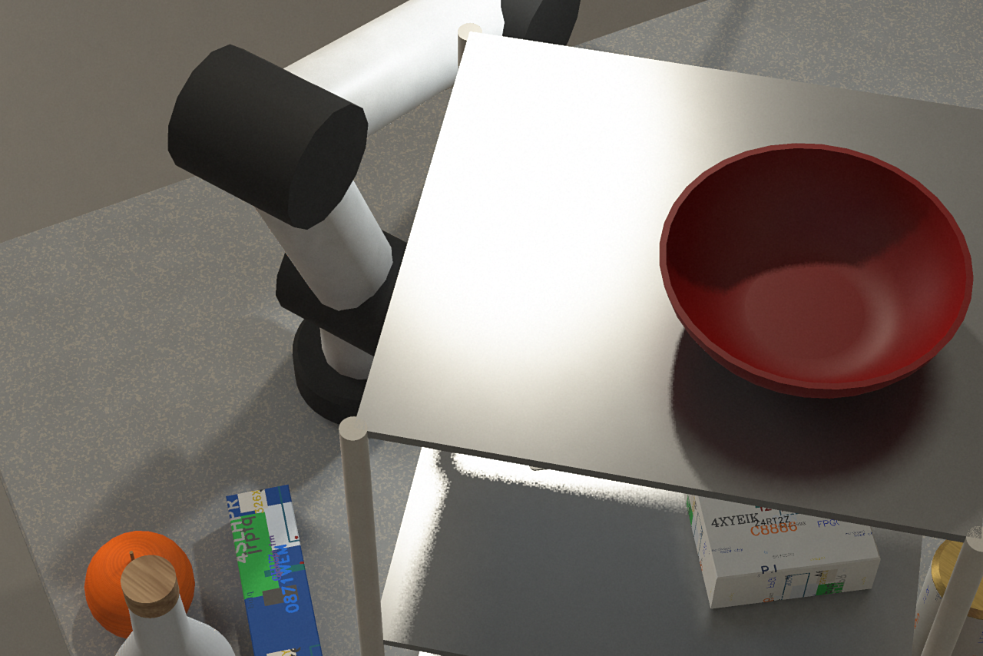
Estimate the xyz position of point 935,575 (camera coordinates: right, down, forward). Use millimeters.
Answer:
(288, 161, 1330)

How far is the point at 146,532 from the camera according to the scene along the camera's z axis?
1.42 m

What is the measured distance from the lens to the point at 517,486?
1.06 metres

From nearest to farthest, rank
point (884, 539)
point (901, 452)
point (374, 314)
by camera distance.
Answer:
point (901, 452)
point (884, 539)
point (374, 314)

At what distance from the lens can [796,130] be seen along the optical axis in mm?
964

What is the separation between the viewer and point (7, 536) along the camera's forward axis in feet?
7.64

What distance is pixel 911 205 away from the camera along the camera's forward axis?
2.946ft

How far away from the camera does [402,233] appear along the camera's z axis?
1.65 m

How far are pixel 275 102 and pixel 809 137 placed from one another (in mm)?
378

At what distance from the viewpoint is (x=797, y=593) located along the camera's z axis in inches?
40.24

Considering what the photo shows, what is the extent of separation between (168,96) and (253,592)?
1433 millimetres

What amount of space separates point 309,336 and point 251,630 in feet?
0.82

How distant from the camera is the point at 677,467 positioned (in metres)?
0.85

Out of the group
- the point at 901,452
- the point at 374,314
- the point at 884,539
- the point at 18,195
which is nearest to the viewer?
the point at 901,452

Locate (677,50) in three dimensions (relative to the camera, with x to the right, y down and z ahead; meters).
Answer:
(0.161, -0.240, 1.773)

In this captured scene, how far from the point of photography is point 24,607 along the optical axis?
227.5cm

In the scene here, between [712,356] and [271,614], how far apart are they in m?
0.64

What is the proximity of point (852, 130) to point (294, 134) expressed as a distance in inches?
14.70

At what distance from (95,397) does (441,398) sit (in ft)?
2.42

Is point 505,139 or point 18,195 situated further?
point 18,195

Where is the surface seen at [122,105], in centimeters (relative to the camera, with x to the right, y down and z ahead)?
(-49.0, -29.5, 272.3)

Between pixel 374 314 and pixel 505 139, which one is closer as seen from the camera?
pixel 505 139
